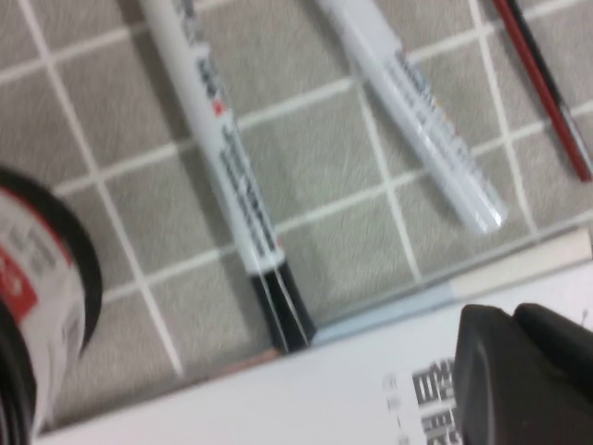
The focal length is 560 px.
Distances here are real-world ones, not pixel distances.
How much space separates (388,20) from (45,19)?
11.3cm

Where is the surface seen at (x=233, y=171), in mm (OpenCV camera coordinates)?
(-18, -19, 181)

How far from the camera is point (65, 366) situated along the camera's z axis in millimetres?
150

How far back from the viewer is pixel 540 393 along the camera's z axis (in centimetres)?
7.8

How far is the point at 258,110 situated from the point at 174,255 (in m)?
0.058

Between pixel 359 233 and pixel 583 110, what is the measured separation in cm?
9.5

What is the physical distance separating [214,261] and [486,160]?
0.349 feet

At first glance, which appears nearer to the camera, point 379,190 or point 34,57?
point 34,57

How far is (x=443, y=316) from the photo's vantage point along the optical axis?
0.209 meters

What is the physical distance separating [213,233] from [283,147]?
0.039m

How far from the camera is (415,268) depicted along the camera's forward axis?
8.32 inches

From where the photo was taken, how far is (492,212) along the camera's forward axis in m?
0.200

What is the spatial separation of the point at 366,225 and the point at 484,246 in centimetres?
4.6

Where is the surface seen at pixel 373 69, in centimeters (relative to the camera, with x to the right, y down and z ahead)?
(2.8, -5.3, 18.6)

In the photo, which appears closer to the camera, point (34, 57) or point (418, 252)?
point (34, 57)

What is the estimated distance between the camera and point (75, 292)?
0.526ft

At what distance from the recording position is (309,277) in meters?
0.207

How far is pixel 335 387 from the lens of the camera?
0.208 m

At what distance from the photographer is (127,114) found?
0.617ft

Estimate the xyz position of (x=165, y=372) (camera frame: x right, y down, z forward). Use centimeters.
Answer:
(-4.5, 5.1, 20.4)
